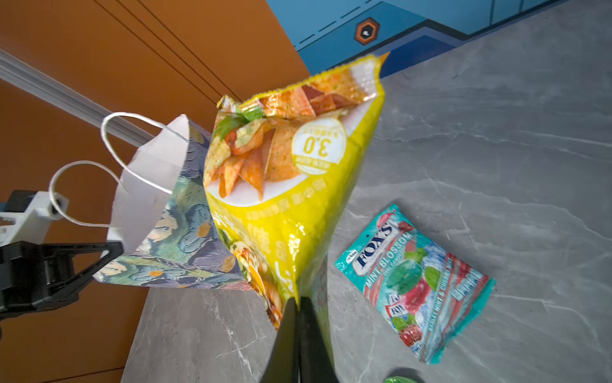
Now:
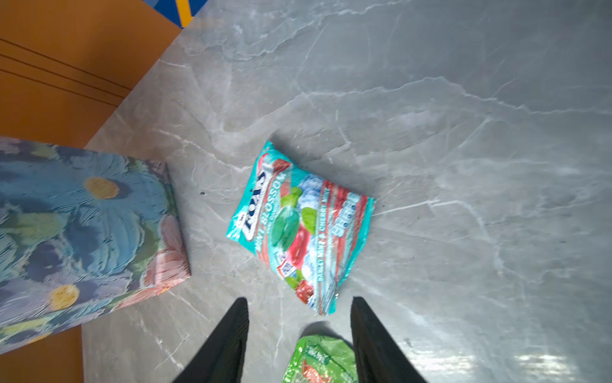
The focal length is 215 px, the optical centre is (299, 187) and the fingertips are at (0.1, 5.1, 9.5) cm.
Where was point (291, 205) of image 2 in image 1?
[415, 260]
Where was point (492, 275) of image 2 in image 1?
out of view
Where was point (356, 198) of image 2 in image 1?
[479, 275]
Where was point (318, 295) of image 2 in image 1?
[424, 342]
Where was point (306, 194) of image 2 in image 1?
[431, 257]
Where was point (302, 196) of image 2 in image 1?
[426, 257]
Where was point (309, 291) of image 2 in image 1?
[416, 336]
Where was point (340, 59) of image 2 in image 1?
[470, 166]
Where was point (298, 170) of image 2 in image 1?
[422, 235]
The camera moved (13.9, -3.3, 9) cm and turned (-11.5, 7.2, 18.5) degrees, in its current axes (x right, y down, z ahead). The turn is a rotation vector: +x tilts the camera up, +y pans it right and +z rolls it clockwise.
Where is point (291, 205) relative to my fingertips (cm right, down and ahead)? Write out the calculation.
Match in image 1: (415, 260)
Lens distortion: small
Corrected for the turn = (415, 260) rotated by (11.5, -7.2, -18.5) degrees = (389, 180)
Disparity in x = 389 − 291 = 98 px
Pixels from centre = 389 − 299 = 90 px
Depth = (focal length × move right − pixels from centre × move ahead) ÷ disparity = (215 × 13.9 − 90 × 9) ÷ 98 = (2988.5 − 810) ÷ 98 = 2178.5 ÷ 98 = 22.2 cm
Right of the camera ≈ -0.8 cm
Down from the camera ≈ 1.7 cm
Offset = (right, down, depth) − fingertips = (-0.8, 1.7, 22.2) − (0.1, 5.1, 9.5) = (-0.9, -3.4, 12.7) cm
Between the fingers? no
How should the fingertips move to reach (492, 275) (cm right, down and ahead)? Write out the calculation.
Match in image 1: out of view, so can't triangulate
Estimated depth ≈ 16.9 cm
Right of the camera ≈ 15.2 cm
Down from the camera ≈ 6.5 cm
Offset = (right, down, depth) − fingertips = (15.2, 6.5, 16.9) − (0.1, 5.1, 9.5) = (15.1, 1.4, 7.4) cm
Between the fingers? no
